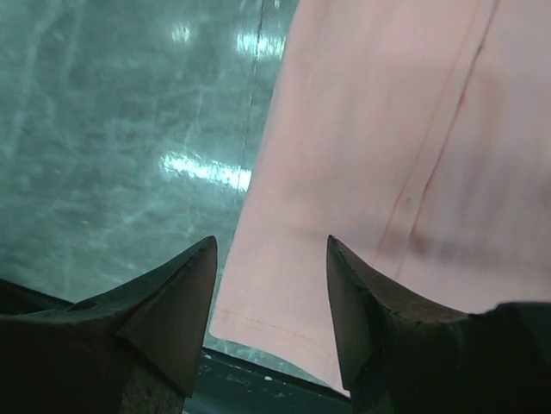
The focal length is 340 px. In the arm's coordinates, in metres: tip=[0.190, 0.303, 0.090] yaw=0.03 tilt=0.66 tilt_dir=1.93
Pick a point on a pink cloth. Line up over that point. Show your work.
Pink cloth: pixel (406, 148)
Going straight down, the gripper lands at: (305, 203)
Offset right in the picture: about 0.061 m
Offset up in the picture: about 0.038 m
Picture right, in the arm's axes = (cos(yaw), sin(yaw)) = (cos(0.03), sin(0.03)) = (1.000, 0.030)
Picture up, in the arm's axes = (-sin(yaw), cos(yaw)) = (-0.030, 1.000)
Move = offset right * picture right + offset up * picture up = 0.061 * (1.000, 0.030) + 0.038 * (-0.030, 1.000) = (0.060, 0.040) m
Target = tip + move = (0.190, 0.303) + (0.060, 0.040) = (0.250, 0.343) m
Distance to move = sqrt(0.060^2 + 0.040^2) = 0.072 m
Lined up before moving (within 0.02 m)? 0.072 >= 0.02, so no
